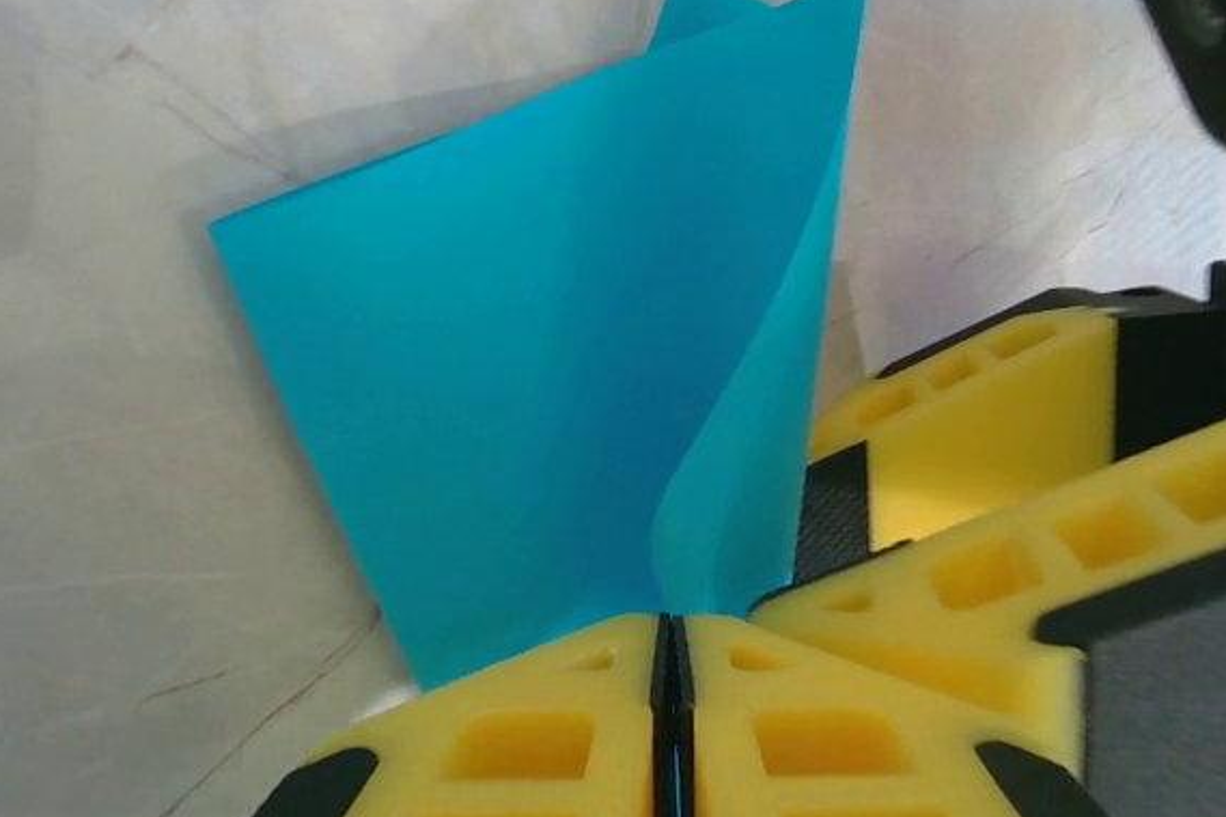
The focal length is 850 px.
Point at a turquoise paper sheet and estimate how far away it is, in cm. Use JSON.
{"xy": [535, 324], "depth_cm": 8.8}
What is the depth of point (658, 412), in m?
0.092
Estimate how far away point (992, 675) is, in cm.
7.3
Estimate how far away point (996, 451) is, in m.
0.126
